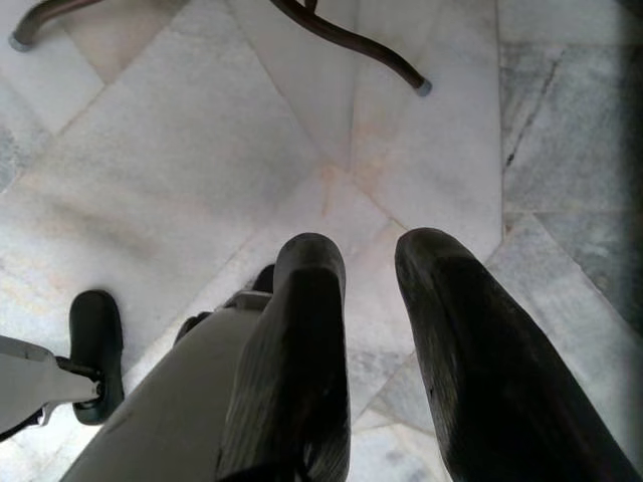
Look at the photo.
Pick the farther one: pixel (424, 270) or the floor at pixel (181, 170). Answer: the floor at pixel (181, 170)
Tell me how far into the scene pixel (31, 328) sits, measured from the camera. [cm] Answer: approx. 60.6 centimetres
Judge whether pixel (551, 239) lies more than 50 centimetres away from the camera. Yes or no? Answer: yes
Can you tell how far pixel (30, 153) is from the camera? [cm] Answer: approx. 61.6 centimetres
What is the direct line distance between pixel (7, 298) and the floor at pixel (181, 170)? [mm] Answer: approx. 323 millimetres
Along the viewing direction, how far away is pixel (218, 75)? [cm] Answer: approx. 64.0 centimetres
